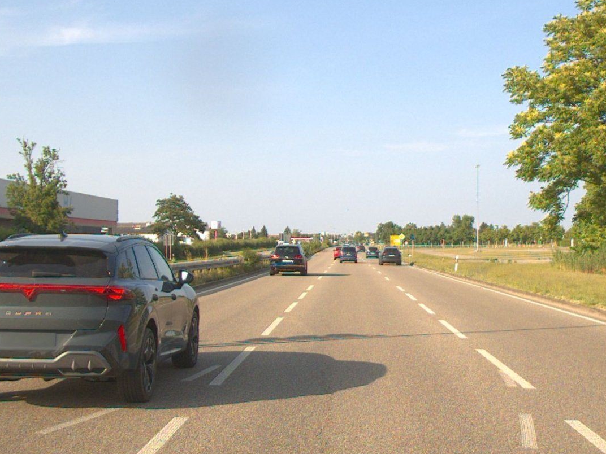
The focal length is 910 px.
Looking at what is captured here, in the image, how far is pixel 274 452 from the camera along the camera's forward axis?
679cm

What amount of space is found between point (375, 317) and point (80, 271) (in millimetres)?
13442

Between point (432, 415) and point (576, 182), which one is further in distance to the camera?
point (576, 182)

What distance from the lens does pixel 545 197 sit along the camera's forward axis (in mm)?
37214

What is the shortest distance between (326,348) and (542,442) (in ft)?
22.7

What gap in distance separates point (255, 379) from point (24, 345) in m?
3.81

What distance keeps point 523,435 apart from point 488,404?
148 centimetres

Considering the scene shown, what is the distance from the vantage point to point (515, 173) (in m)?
37.0

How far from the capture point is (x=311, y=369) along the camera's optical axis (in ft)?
37.9

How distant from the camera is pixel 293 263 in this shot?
49.1m

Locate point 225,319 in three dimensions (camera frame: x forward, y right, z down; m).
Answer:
(19.69, -1.65, 1.90)

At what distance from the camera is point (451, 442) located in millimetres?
7148

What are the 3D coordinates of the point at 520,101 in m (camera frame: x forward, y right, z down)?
(38.16, 9.20, -5.04)

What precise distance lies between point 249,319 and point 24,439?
12.3 metres

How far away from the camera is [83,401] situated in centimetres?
782

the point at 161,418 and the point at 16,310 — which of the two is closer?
the point at 16,310

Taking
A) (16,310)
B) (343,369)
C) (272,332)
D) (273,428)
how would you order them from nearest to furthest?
(16,310) → (273,428) → (343,369) → (272,332)

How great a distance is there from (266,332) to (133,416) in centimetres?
830

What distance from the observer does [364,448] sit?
6.98 m

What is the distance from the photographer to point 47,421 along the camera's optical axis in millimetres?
8101

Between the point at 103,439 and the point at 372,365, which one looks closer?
the point at 103,439

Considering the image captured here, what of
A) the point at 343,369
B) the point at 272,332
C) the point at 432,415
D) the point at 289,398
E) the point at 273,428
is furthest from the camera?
the point at 272,332

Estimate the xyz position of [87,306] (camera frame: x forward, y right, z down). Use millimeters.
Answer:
(7449, -1722, 612)
